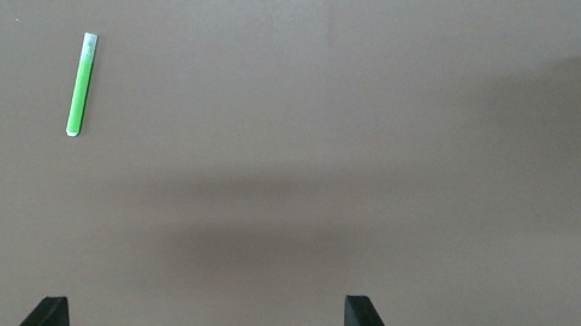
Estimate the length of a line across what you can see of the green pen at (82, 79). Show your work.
Actual size ≈ 13.1 cm
Opposite edges: (72, 136), (91, 34)
Apparent size = √((91 - 72)² + (136 - 34)²) = 104 px
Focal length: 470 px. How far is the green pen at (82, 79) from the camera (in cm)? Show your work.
Depth = focal length · actual size / apparent size = 470 · 13.1 / 104 = 59.2 cm
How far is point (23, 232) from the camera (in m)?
0.62
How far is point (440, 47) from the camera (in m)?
0.54
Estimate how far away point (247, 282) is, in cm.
59.8
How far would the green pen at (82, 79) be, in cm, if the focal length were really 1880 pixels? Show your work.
Depth = focal length · actual size / apparent size = 1880 · 13.1 / 104 = 236.8 cm
